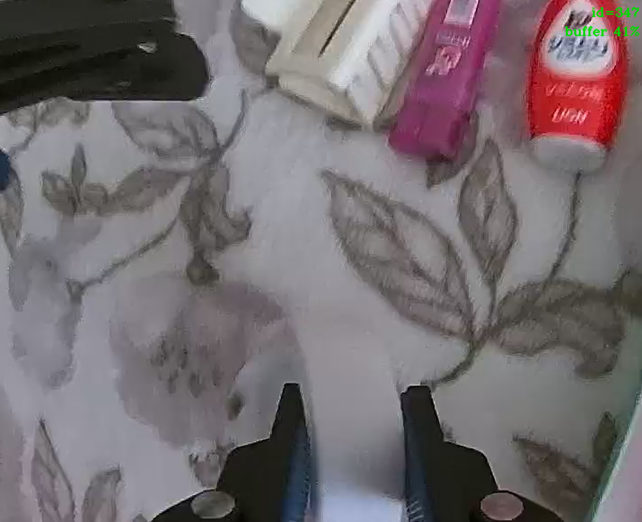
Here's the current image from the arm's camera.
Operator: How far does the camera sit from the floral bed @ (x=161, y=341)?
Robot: Approx. 182 millimeters.
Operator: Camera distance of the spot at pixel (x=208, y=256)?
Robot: Approx. 180 millimeters.
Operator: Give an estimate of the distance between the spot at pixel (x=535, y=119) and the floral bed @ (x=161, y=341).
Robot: Approx. 137 millimeters.
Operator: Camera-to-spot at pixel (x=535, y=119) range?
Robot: Approx. 132 millimeters.
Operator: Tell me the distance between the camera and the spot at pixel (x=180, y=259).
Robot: Approx. 185 millimeters.
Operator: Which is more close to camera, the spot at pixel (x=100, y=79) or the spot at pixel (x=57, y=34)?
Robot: The spot at pixel (x=57, y=34).
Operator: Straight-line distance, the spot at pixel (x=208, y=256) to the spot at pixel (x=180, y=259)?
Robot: Approx. 12 millimeters.
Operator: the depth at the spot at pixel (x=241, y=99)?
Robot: Approx. 188 millimeters.
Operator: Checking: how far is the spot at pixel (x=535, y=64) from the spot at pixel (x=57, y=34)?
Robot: Approx. 120 millimeters.
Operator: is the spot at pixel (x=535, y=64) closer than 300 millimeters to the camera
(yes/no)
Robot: Yes.
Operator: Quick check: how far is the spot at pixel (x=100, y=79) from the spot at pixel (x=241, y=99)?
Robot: Approx. 87 millimeters.
